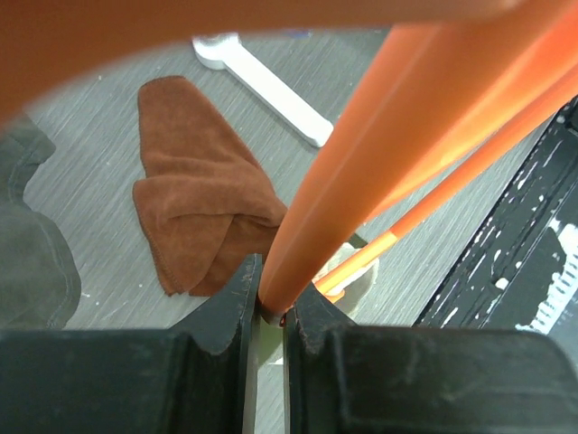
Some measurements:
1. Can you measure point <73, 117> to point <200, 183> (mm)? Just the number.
209
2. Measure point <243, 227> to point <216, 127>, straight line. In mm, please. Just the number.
132
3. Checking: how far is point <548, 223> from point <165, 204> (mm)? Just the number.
447
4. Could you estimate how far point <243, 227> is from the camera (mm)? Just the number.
438
